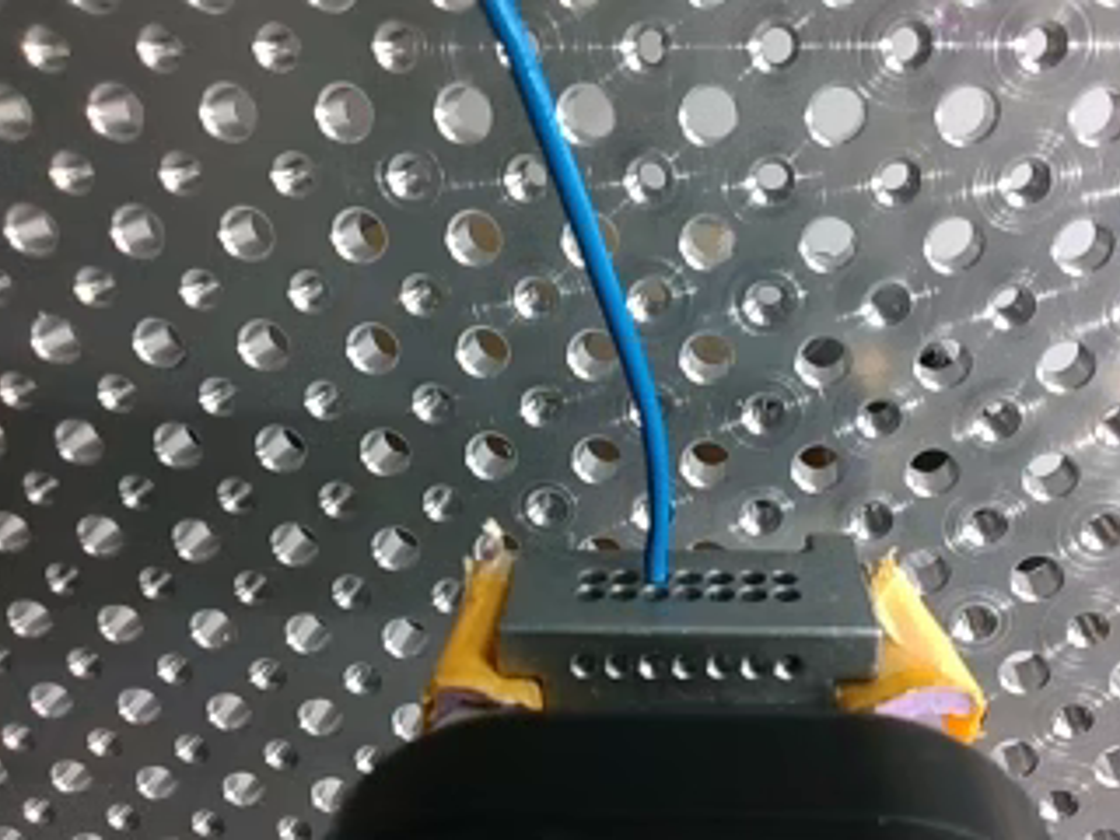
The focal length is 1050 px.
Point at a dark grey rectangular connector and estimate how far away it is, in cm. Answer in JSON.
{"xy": [754, 635], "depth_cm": 11.4}
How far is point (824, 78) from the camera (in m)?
0.165
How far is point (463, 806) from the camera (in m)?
0.075
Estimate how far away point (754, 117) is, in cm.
16.8
